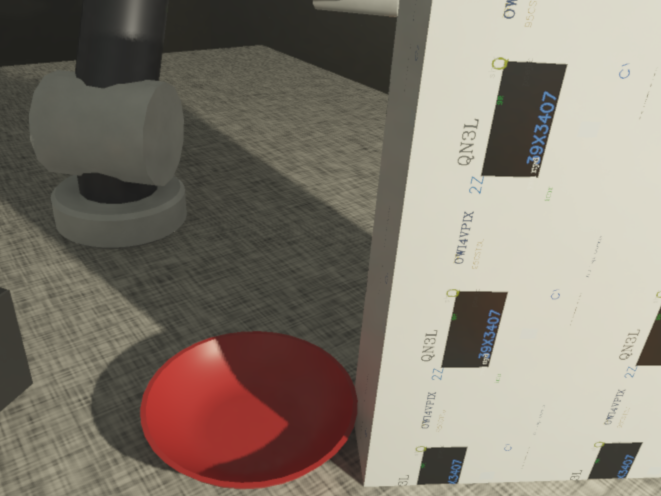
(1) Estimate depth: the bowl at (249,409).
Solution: 380mm
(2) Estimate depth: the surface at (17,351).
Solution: 373mm
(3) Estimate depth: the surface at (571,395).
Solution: 316mm
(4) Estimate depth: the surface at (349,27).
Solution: 2647mm
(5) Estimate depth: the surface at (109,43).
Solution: 509mm
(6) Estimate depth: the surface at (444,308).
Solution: 279mm
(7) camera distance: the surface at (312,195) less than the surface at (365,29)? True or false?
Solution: True
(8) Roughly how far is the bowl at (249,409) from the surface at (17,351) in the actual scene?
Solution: 149mm
